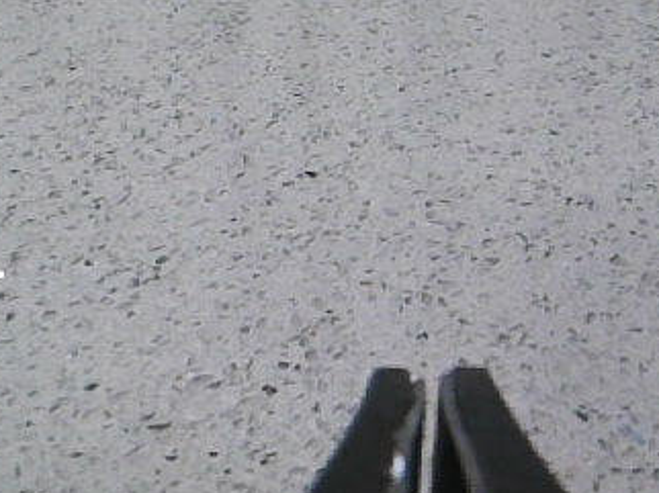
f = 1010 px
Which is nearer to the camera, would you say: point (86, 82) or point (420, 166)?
point (420, 166)
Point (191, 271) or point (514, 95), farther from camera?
point (514, 95)
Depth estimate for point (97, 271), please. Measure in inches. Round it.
9
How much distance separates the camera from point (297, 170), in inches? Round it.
10
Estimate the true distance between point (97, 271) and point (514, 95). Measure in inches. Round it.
4
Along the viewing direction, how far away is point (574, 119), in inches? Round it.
10
